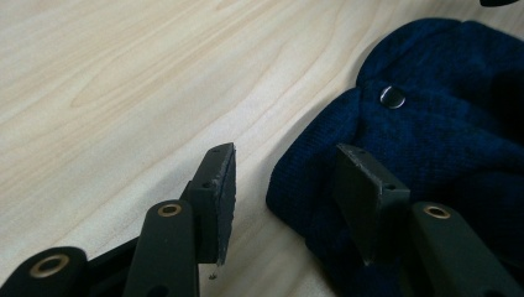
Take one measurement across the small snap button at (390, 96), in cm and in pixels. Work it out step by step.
Actual size: about 1.1 cm
Endpoints: (381, 92), (403, 103)
Size in pixels = sqrt((403 - 381)^2 + (103 - 92)^2) = 25 px
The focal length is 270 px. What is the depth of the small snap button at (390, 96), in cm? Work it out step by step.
Distance = focal length * actual size / size in pixels = 270 * 1.1 / 25 = 11.9 cm
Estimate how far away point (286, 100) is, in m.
0.15
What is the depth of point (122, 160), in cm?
12.3
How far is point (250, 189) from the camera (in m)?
0.12
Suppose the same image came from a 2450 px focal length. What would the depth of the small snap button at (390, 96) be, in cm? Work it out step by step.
Distance = focal length * actual size / size in pixels = 2450 * 1.1 / 25 = 107.8 cm
